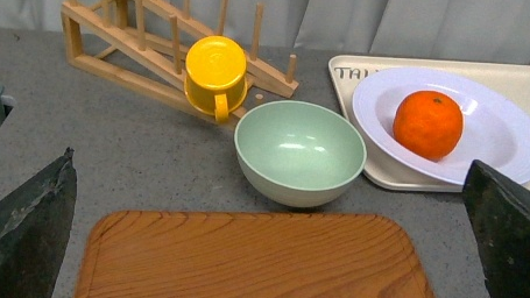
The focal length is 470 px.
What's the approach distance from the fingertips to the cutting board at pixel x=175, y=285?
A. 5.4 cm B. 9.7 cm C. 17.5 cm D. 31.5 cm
C
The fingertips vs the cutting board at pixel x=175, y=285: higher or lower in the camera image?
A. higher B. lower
A
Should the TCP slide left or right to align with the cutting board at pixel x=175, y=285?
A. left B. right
A
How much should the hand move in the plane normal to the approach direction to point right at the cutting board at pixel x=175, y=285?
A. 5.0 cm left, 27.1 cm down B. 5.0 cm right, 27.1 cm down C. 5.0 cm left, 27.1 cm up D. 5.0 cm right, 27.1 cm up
A
